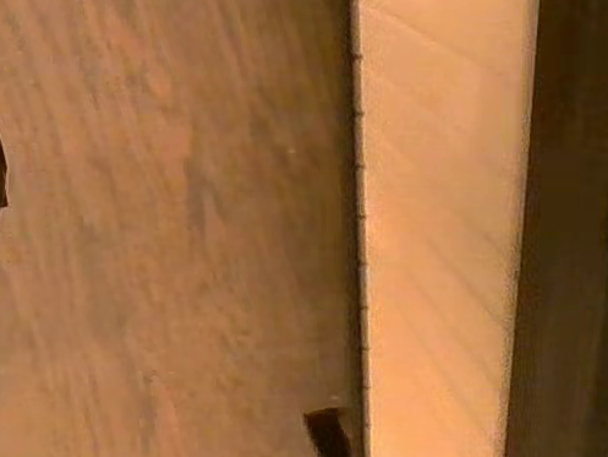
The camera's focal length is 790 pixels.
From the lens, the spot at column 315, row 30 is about 39.9 centimetres away.
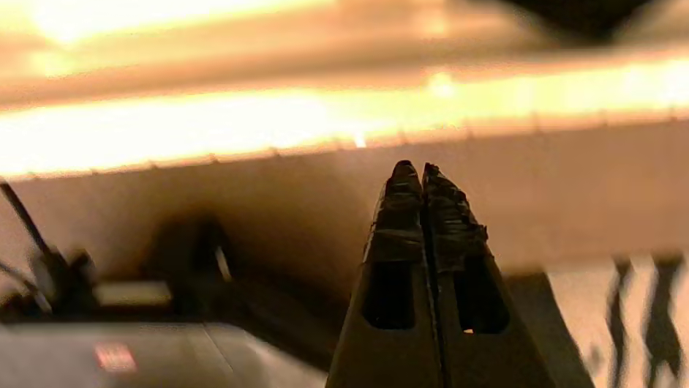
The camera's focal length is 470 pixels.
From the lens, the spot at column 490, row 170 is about 59.5 centimetres away.
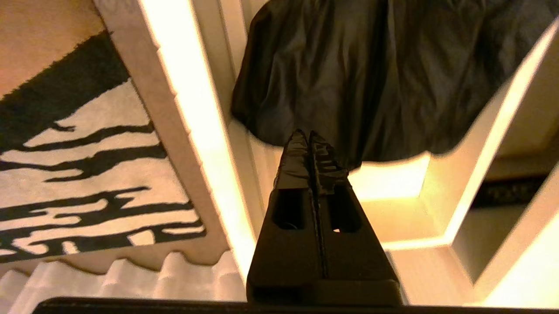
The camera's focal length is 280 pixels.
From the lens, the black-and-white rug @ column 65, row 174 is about 65.4 centimetres away.
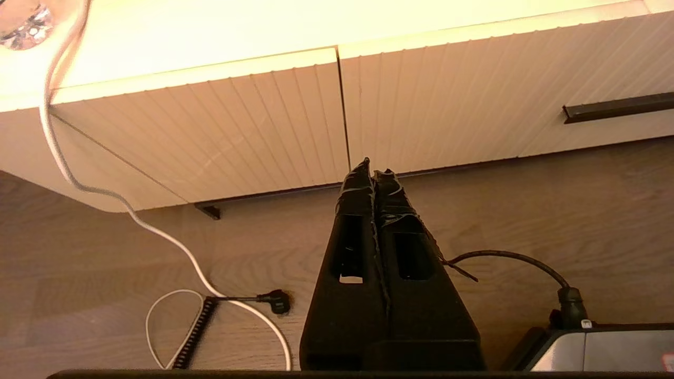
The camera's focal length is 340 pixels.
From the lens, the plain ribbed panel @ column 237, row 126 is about 40.9 centimetres away.
